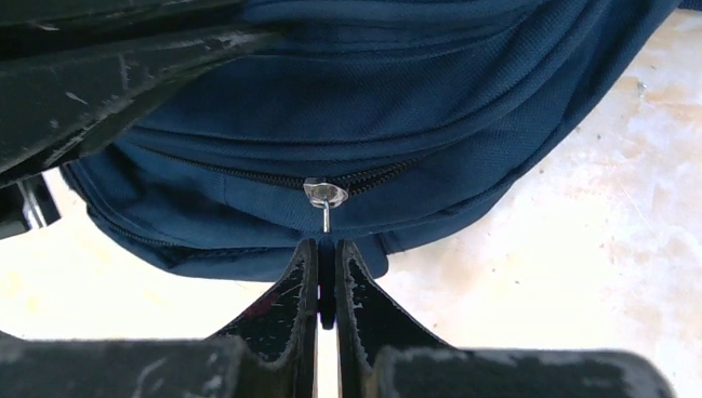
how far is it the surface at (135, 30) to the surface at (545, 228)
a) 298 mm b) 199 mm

b

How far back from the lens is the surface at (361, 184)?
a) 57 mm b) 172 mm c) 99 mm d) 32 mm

b

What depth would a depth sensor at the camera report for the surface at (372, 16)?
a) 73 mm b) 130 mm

b

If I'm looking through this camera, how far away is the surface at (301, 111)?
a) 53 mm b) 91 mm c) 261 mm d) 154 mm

d

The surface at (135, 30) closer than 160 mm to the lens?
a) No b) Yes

b

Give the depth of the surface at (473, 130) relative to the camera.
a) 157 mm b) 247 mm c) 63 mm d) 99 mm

a

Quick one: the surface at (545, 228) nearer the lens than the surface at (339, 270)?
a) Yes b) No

b

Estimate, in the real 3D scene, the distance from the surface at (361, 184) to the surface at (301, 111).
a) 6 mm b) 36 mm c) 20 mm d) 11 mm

b

